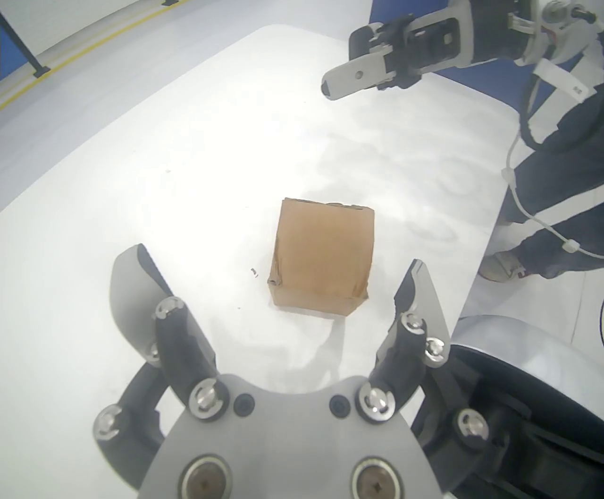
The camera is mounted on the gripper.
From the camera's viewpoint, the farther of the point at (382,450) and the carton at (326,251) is the carton at (326,251).
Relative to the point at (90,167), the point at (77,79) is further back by 1.248 metres.
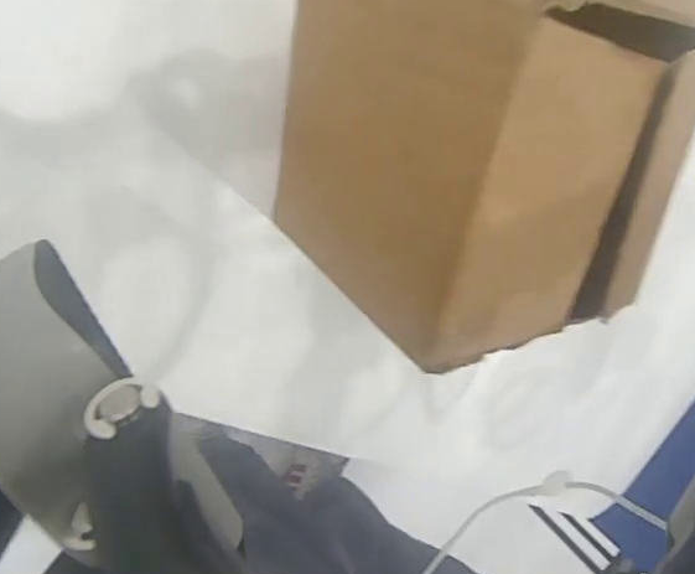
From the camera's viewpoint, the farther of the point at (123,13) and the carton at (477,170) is the point at (123,13).
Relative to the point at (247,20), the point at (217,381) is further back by 0.055 metres.
